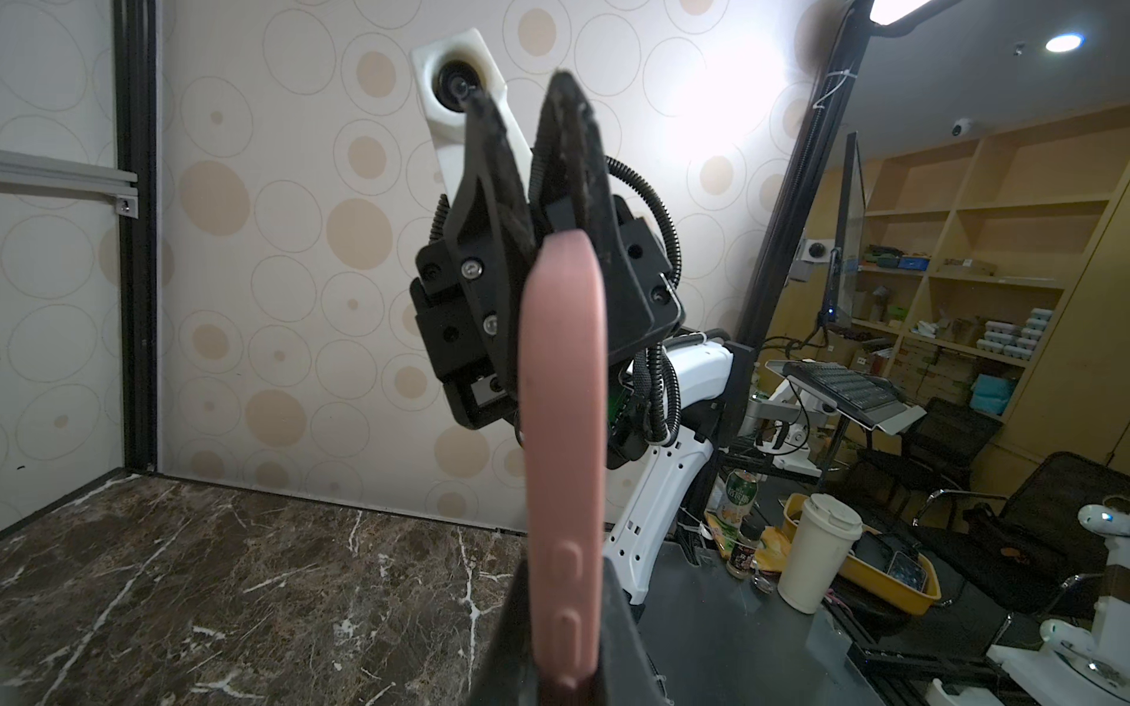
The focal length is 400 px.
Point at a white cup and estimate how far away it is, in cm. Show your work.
Pixel: (830, 528)
Edge pixels: (785, 599), (842, 502)
Size in pixels = sqrt((842 - 785)^2 + (599 - 502)^2) = 113 px
Real size ≈ 19.9 cm
Distance from the camera = focal length * real size / size in pixels = 400 * 19.9 / 113 = 70.4 cm
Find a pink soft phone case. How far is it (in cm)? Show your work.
Pixel: (562, 329)
Edge pixels: (525, 459), (604, 459)
Size in pixels = 604 - 525 = 79 px
Real size ≈ 1.1 cm
Distance from the camera = focal length * real size / size in pixels = 400 * 1.1 / 79 = 5.6 cm
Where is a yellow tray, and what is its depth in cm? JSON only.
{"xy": [880, 584], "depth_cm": 96.8}
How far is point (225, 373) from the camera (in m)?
0.692
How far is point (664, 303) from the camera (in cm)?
15.0
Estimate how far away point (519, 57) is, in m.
0.607
